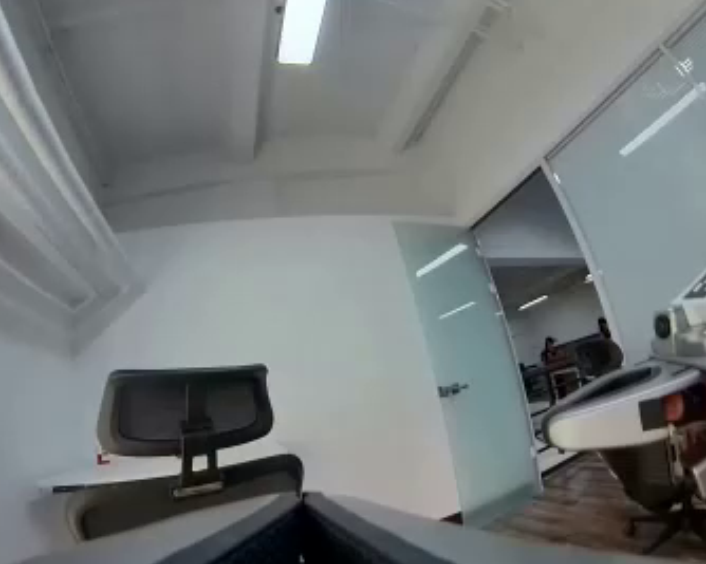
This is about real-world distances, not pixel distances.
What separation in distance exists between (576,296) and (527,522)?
3309 mm

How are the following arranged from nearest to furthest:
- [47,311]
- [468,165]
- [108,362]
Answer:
[47,311] < [108,362] < [468,165]

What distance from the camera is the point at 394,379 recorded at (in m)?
2.131

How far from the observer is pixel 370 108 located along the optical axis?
2888mm

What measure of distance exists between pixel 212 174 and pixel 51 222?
163.3cm

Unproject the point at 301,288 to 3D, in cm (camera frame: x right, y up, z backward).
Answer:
(-36.4, -4.0, -224.6)

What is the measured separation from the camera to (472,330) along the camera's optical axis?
253.9 cm

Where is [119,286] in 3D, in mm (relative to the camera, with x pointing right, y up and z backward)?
(-1553, 25, -1795)

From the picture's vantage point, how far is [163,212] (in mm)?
2254

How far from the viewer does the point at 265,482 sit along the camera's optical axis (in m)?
0.573

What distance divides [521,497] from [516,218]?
2.687 metres

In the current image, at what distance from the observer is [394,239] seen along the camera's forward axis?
270.6 centimetres

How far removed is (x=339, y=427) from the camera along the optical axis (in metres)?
1.864

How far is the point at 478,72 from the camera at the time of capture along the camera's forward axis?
2.512m

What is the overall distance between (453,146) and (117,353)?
3276 mm

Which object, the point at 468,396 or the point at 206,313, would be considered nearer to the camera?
the point at 206,313

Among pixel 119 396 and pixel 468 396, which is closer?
pixel 119 396

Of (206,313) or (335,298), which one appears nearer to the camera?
(206,313)

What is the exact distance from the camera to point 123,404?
0.431 metres

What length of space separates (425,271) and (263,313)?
134.9cm

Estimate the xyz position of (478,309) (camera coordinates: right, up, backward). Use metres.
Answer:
(1.061, -0.209, -2.659)

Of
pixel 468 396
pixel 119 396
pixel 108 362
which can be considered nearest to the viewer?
pixel 119 396

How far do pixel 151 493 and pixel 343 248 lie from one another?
2.207 m
